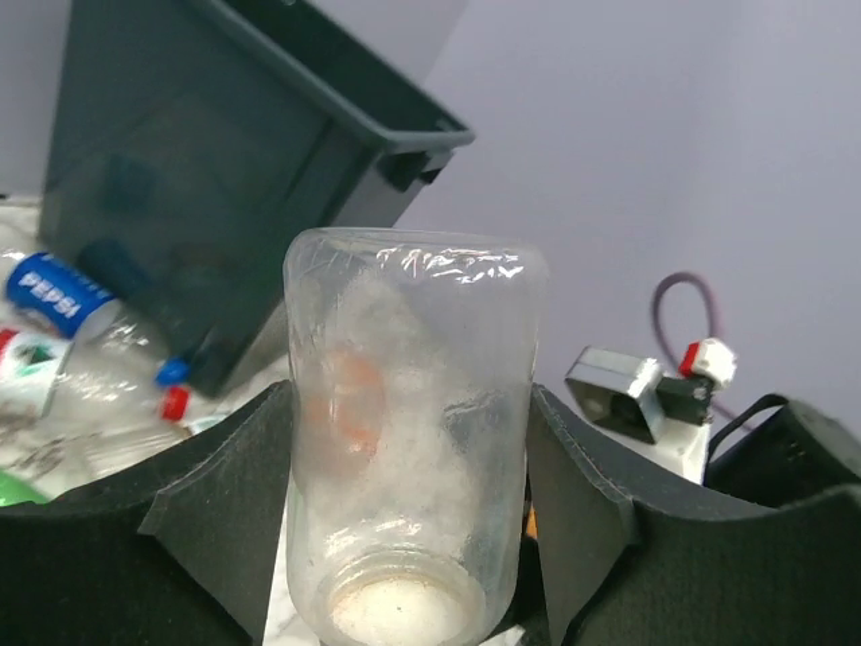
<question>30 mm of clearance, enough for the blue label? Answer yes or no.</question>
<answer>no</answer>
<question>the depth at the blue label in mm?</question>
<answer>470</answer>
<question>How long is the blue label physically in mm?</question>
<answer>75</answer>
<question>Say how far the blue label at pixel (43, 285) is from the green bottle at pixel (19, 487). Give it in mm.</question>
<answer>206</answer>
